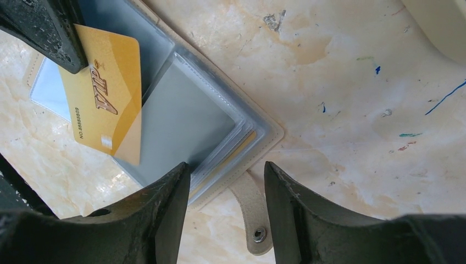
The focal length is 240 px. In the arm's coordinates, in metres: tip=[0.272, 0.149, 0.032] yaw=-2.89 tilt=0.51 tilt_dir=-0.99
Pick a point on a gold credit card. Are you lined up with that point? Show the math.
Gold credit card: at (102, 89)
Where the gripper would land: (226, 166)
Error right in the image ≈ -0.075 m
Error up in the image ≈ 0.046 m
Image right, in the arm's axes = (cos(yaw), sin(yaw)) = (cos(-2.89), sin(-2.89)) = (-0.969, -0.249)
Image up, in the arm's axes = (-sin(yaw), cos(yaw)) = (0.249, -0.969)
Move = error right × image right + error up × image up = -0.075 × (-0.969, -0.249) + 0.046 × (0.249, -0.969) = (0.084, -0.026) m
New position = tip + move = (0.272, 0.149) + (0.084, -0.026) = (0.356, 0.123) m
Length of the move = √(0.084² + (-0.026)²) = 0.088 m
Lined up (within 0.02 m)? 0.088 ≥ 0.02, so no
